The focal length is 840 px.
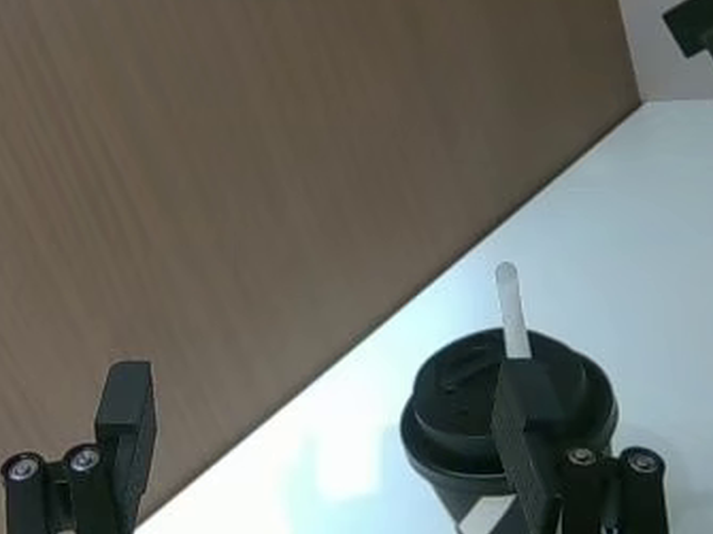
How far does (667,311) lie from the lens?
553 mm

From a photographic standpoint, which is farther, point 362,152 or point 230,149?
point 362,152

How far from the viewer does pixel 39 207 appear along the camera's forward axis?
44.5 centimetres

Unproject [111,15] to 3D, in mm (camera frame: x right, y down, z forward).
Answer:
(-138, -142, 458)

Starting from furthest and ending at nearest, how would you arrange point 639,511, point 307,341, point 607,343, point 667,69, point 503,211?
1. point 667,69
2. point 503,211
3. point 307,341
4. point 607,343
5. point 639,511

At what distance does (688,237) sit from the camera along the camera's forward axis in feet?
2.078

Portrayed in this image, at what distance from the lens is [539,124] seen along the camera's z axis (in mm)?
764

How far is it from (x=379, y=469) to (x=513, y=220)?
31.4 centimetres

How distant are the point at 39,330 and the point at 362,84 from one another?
0.941 feet

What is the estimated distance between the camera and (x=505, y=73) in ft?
2.360

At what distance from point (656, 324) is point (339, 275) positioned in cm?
21.5

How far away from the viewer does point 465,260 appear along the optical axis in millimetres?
693

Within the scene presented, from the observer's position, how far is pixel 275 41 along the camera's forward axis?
1.774ft

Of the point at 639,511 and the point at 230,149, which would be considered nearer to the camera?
the point at 639,511

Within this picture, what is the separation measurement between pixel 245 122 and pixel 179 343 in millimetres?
147

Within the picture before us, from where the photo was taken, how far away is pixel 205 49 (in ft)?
1.655

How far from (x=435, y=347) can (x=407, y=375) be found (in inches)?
1.28

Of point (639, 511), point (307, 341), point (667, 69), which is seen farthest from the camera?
point (667, 69)

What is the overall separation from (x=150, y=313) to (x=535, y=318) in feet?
0.857

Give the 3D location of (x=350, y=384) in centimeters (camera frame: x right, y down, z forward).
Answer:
(-0.5, 8.0, 58.4)

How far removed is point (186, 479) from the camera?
21.30 inches

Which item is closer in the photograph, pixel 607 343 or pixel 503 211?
pixel 607 343

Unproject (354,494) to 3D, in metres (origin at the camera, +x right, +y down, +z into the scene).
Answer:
(-0.002, 0.128, 0.484)
